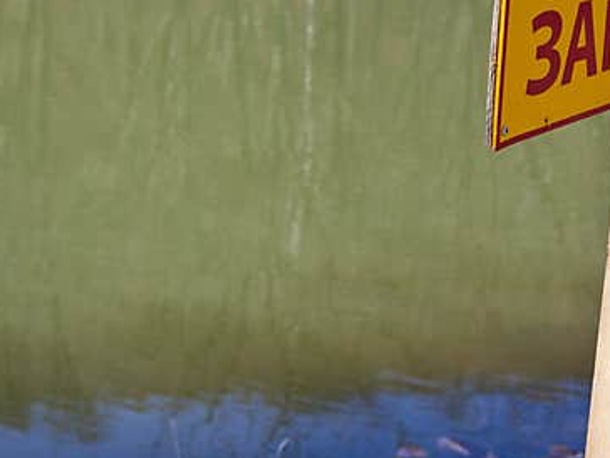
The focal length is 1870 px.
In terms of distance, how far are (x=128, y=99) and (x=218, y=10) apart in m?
2.32

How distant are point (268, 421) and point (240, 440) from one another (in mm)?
205

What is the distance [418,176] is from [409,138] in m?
0.67

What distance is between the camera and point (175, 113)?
1002 cm

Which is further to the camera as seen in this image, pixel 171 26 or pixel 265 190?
pixel 171 26

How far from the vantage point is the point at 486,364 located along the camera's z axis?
23.5ft

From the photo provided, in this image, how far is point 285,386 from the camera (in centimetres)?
687

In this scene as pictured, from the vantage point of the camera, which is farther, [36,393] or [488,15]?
[488,15]

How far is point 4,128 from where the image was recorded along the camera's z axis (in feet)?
31.5

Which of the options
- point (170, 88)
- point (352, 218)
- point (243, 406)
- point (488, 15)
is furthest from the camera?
point (488, 15)

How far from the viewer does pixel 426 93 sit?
1075cm

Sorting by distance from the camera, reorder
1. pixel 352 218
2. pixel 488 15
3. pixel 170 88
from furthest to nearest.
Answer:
1. pixel 488 15
2. pixel 170 88
3. pixel 352 218

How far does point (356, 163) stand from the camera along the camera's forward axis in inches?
372

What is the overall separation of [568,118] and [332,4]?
388 inches

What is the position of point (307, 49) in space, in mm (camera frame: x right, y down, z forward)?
(16, -1111, 11552)

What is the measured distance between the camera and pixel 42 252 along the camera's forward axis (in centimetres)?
797

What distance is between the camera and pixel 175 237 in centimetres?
825

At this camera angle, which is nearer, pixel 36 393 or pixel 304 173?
pixel 36 393

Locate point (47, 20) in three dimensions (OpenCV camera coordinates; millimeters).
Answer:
(-1632, -1319, 11862)

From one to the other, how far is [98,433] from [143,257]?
1.70m

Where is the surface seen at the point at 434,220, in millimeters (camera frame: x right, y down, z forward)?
(606, -39, 8692)

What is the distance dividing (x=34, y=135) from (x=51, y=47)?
6.05 ft

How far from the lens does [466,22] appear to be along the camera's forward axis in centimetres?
1254
